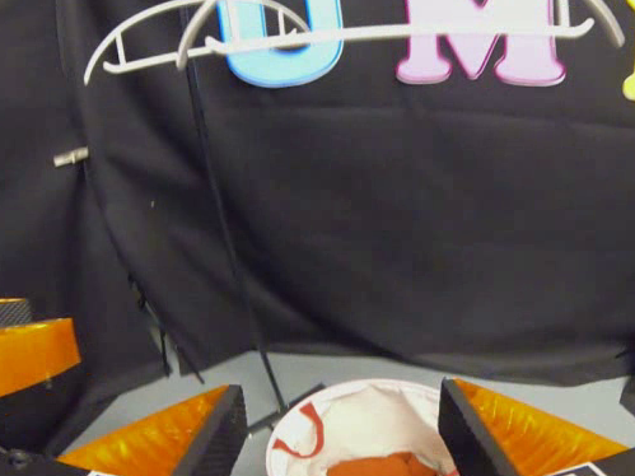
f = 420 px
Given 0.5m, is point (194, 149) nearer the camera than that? no
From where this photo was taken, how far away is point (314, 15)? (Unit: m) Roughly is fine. approx. 0.74m
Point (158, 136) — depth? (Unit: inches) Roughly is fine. approx. 40in
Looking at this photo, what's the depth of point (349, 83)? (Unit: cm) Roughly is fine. approx. 81cm
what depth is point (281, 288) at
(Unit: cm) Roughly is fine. approx. 120cm
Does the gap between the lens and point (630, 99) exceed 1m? no
